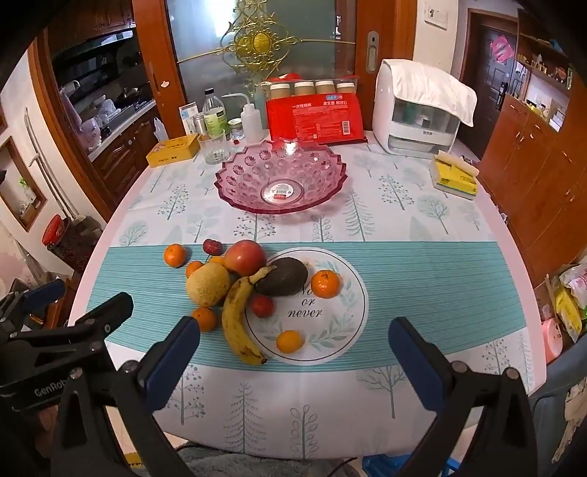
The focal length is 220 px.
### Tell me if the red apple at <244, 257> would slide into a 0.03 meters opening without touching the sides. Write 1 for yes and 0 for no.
0

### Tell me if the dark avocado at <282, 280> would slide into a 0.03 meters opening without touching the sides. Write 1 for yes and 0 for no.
0

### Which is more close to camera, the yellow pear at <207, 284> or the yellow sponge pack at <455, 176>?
the yellow pear

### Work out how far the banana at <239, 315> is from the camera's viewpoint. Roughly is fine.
31 centimeters

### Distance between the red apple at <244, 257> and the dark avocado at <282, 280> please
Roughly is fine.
7 centimeters

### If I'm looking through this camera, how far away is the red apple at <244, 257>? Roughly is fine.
33 centimeters

